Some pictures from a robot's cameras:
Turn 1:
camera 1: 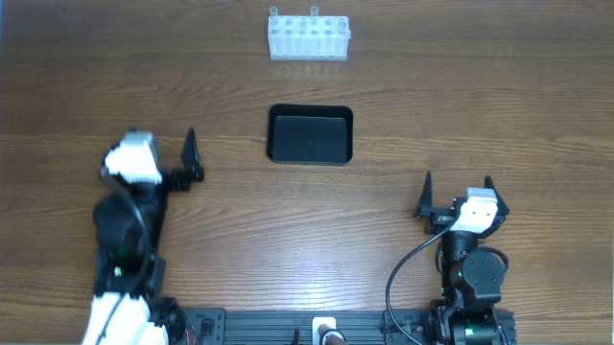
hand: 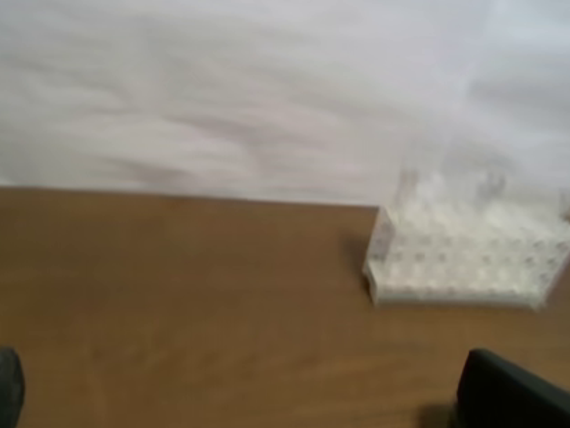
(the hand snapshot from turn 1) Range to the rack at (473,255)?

45.2 cm.

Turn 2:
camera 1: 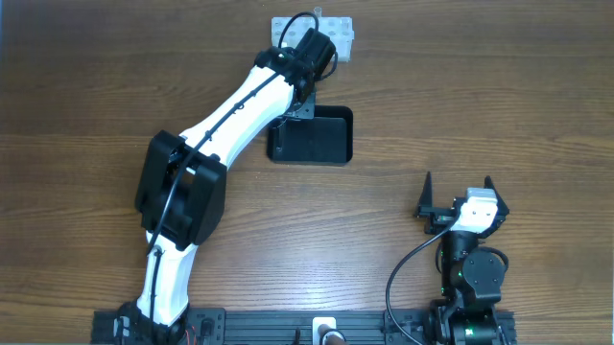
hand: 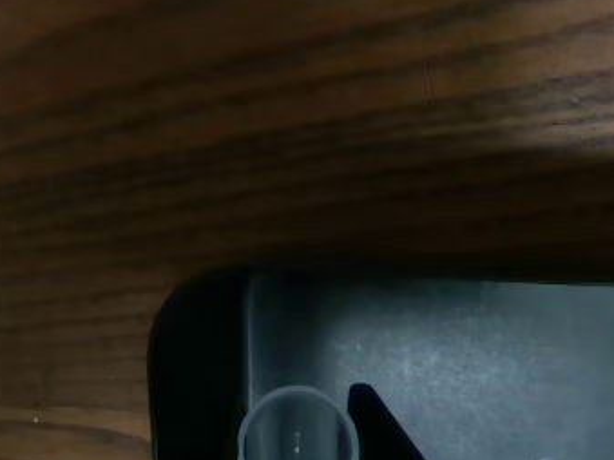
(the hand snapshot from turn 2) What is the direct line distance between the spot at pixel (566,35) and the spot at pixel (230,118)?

8.6 cm.

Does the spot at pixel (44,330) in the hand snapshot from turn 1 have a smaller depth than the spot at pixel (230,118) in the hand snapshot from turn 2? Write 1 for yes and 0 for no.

0

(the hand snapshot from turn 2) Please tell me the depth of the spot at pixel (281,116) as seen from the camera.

15.2 cm.

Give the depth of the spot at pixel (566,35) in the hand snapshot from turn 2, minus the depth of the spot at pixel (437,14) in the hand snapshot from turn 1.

-36.4 cm.

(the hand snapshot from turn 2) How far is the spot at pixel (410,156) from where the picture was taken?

14.9 cm.

